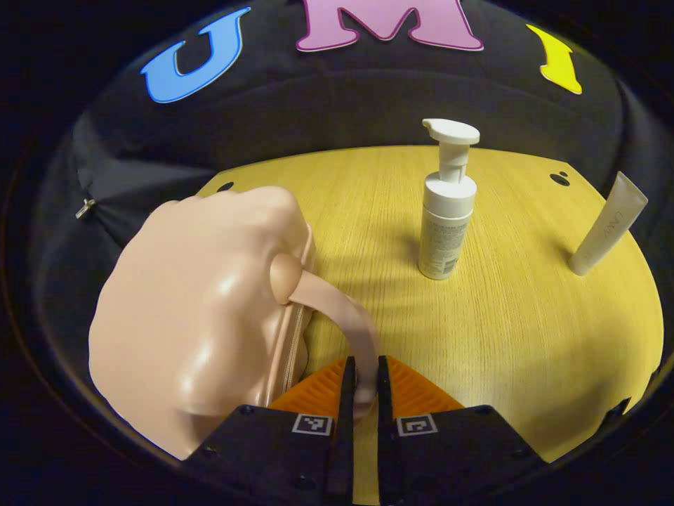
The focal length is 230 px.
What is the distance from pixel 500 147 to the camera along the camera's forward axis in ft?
1.313

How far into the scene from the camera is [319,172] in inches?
17.23

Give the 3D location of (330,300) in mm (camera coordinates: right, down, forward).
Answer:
(-5, 32, 133)

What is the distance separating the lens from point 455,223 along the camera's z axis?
6.50 inches

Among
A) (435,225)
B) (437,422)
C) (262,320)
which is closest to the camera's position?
(437,422)

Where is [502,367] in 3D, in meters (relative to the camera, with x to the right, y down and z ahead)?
(0.149, 0.123, 0.144)

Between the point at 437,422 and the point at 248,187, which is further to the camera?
the point at 248,187

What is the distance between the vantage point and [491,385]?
13.6 centimetres

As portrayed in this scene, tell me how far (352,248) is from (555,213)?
14.20 inches

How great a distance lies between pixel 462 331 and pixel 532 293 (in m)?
0.106

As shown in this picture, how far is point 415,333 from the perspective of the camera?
0.195 m

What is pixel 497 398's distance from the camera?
124mm

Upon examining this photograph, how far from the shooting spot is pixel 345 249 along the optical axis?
28.6 cm

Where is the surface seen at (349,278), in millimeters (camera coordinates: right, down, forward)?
(13, 33, 256)

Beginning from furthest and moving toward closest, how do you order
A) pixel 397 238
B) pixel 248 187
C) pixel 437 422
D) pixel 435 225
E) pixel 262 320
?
pixel 248 187 → pixel 397 238 → pixel 435 225 → pixel 262 320 → pixel 437 422

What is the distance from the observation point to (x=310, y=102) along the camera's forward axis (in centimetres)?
40.4

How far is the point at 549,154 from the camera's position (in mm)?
347

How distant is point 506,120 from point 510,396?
595mm

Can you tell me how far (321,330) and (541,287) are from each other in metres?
0.260

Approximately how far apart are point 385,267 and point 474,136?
185mm

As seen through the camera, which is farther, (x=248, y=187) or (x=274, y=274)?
(x=248, y=187)

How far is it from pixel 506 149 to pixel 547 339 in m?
0.522

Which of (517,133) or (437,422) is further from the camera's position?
(517,133)
